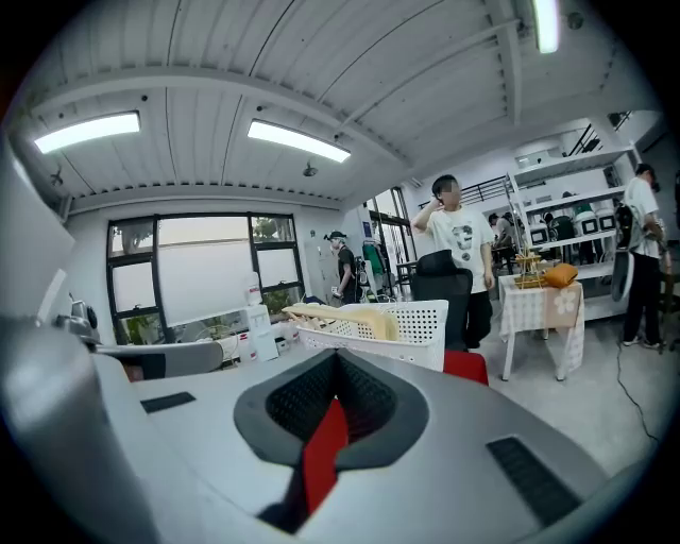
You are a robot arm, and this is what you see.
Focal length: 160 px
**Question:** Would you say the surface at [206, 183] lies more than 1 m from where the camera is? Answer yes or no.
**Answer:** yes

**Question:** Of the two, the surface at [214, 323] and the surface at [254, 147], which one is farther back? Answer in a sentence.
**Answer:** The surface at [214, 323] is deeper.

**Question:** How much depth separates the surface at [267, 321] from the surface at [258, 235]? Answer in a sentence.
**Answer:** That's about 0.72 m.

**Question:** Could you figure out which of the surface at [257, 151] and the surface at [196, 210] is farther away? Answer in a sentence.
**Answer:** The surface at [196, 210] is further away.

**Question:** how far between the surface at [267, 321] and the surface at [214, 323]
Answer in a sentence.
**Answer:** I'd say 1.10 m.

**Question:** Estimate the real-world distance between the surface at [257, 151] and the surface at [196, 210]. Answer in a sentence.
**Answer:** The distance is about 1.60 m.

